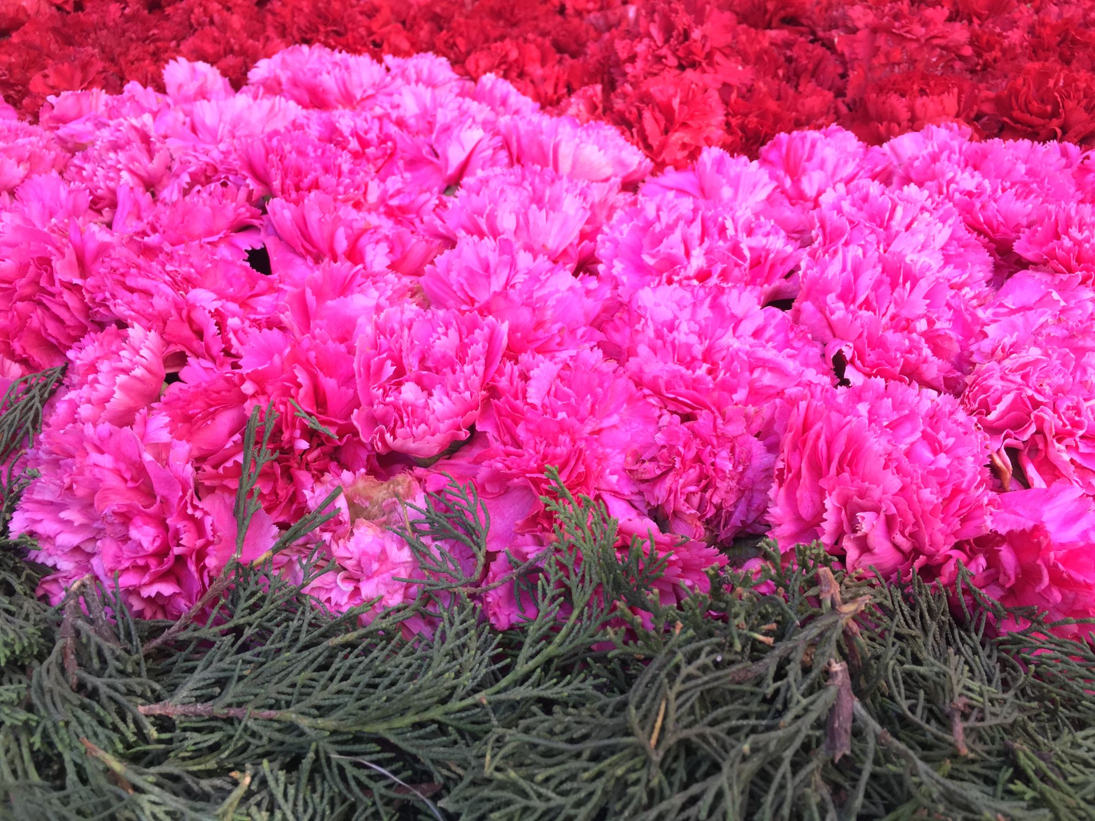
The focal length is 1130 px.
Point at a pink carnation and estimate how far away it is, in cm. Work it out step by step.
Pixel: (880, 476)
Opposite edges: (775, 467), (987, 487)
Apparent size = √((987 - 775)² + (487 - 467)²) = 213 px
Physical size ≈ 6.3 cm
Depth = focal length · physical size / apparent size = 1130 · 6.3 / 213 = 33.4 cm
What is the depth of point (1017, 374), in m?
0.361
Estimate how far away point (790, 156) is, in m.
0.449
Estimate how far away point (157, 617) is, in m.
0.344
